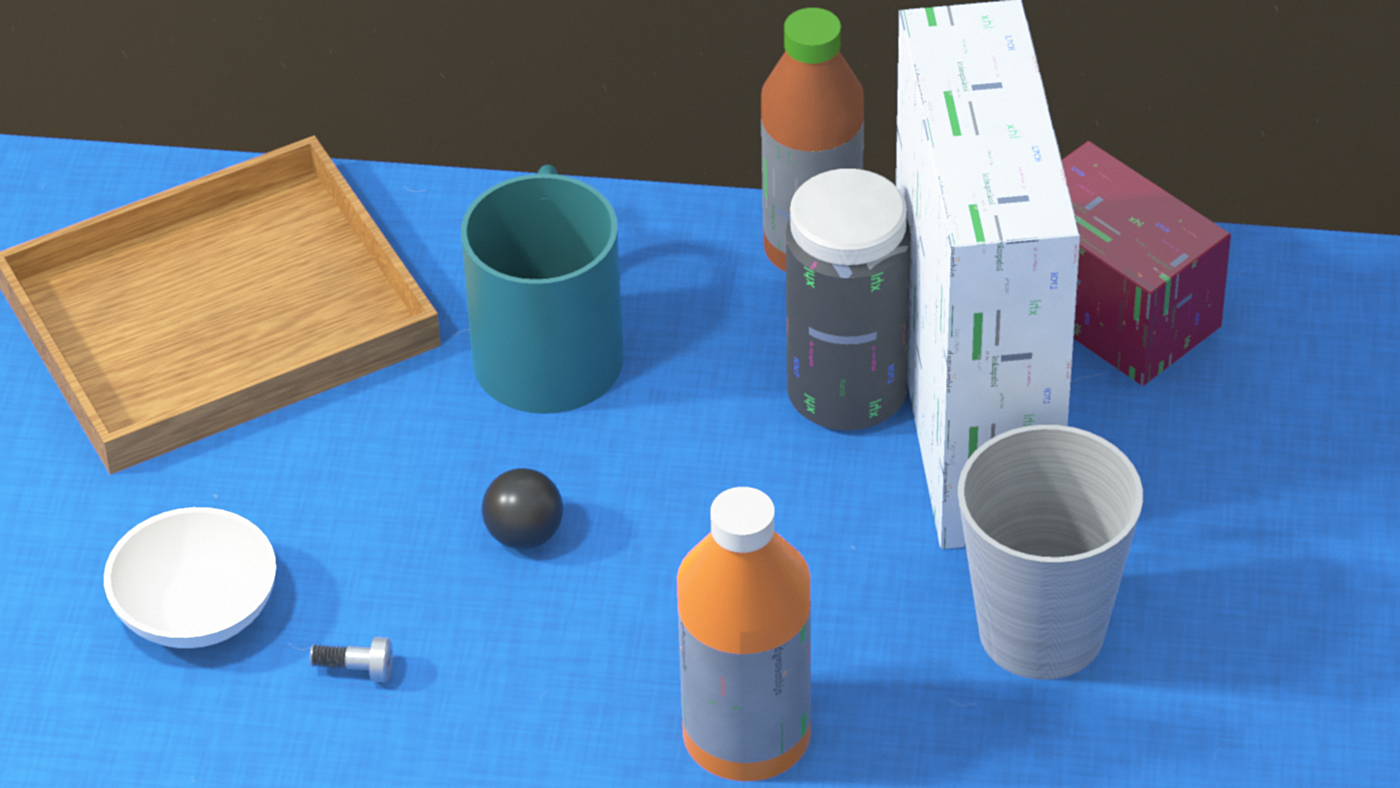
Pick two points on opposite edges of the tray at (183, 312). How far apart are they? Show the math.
Physical size ≈ 20.1 cm
Edge pixels: (46, 366), (382, 235)
Apparent size = √((382 - 46)² + (366 - 235)²) = 361 px
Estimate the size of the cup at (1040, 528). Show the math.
Physical size ≈ 12.8 cm
Edge pixels: (1001, 666), (1069, 427)
Apparent size = √((1069 - 1001)² + (666 - 427)²) = 248 px
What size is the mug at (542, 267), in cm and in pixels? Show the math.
Physical size ≈ 12.9 cm
Edge pixels: (534, 174), (555, 412)
Apparent size = √((555 - 534)² + (412 - 174)²) = 239 px
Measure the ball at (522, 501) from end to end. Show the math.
Physical size ≈ 4.2 cm
Edge pixels: (522, 468), (522, 549)
Apparent size = 549 - 468 = 81 px
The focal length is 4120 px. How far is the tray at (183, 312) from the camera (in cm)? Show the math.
Depth = focal length × physical size / apparent size = 4120 × 20.1 / 361 = 229.4 cm
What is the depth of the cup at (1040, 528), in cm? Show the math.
Depth = focal length × physical size / apparent size = 4120 × 12.8 / 248 = 212.6 cm
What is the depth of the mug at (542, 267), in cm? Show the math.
Depth = focal length × physical size / apparent size = 4120 × 12.9 / 239 = 222.4 cm
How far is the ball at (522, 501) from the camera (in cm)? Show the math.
Depth = focal length × physical size / apparent size = 4120 × 4.2 / 81 = 213.6 cm
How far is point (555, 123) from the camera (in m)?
2.81
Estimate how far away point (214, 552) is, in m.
2.15
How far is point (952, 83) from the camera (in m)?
2.07
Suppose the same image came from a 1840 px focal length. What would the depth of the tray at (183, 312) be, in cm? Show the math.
Depth = focal length × physical size / apparent size = 1840 × 20.1 / 361 = 102.4 cm
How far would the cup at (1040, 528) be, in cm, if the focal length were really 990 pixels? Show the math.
Depth = focal length × physical size / apparent size = 990 × 12.8 / 248 = 51.1 cm
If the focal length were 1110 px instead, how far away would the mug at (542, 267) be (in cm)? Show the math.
Depth = focal length × physical size / apparent size = 1110 × 12.9 / 239 = 59.9 cm
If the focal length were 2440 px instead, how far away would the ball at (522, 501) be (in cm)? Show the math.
Depth = focal length × physical size / apparent size = 2440 × 4.2 / 81 = 126.5 cm
